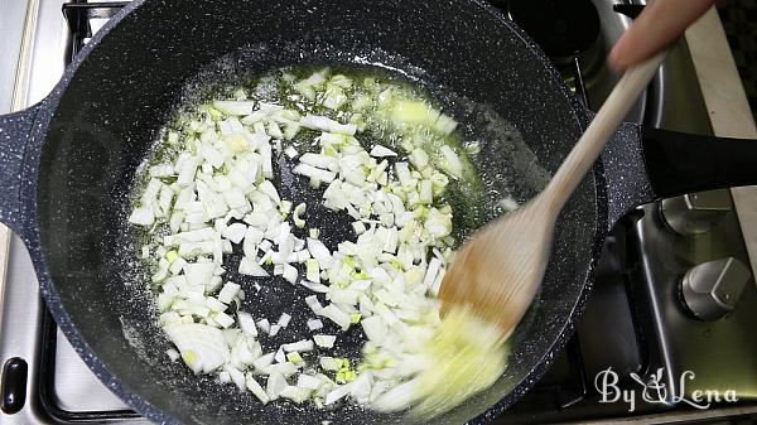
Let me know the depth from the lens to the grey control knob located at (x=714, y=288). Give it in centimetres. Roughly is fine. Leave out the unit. 61
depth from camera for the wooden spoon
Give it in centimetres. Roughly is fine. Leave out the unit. 55
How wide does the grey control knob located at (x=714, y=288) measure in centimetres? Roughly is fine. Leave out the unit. 4
